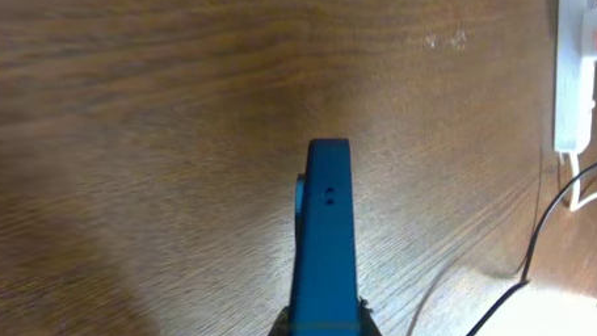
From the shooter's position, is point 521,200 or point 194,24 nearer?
point 194,24

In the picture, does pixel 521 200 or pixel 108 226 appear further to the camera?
pixel 521 200

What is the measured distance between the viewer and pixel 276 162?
0.611ft

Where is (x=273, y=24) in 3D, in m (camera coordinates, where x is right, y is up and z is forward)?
(-0.010, 0.059, 0.179)

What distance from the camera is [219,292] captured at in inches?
6.80

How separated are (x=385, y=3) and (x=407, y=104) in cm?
5.8

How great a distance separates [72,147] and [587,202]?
0.689 meters

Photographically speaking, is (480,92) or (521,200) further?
(521,200)

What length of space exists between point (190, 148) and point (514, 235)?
1.152ft

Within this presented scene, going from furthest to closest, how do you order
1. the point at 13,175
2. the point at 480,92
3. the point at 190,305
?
the point at 480,92
the point at 190,305
the point at 13,175

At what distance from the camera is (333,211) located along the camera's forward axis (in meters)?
0.105

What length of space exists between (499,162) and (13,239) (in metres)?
0.341

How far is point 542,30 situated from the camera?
39.7 cm

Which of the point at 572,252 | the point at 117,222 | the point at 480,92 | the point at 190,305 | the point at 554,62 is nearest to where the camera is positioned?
the point at 117,222

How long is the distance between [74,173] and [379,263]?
0.557 ft

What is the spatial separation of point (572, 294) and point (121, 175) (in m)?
0.675

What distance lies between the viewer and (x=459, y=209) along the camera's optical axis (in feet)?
1.019

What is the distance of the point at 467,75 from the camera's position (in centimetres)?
29.9

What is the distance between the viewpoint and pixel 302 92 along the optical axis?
0.193 metres

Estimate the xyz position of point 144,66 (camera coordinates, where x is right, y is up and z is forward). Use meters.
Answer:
(-0.050, 0.033, 0.145)

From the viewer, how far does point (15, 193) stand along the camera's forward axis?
12.4cm

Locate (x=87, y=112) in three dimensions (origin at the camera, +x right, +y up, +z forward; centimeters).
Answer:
(-6.4, 1.7, 13.5)

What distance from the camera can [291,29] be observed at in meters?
0.186
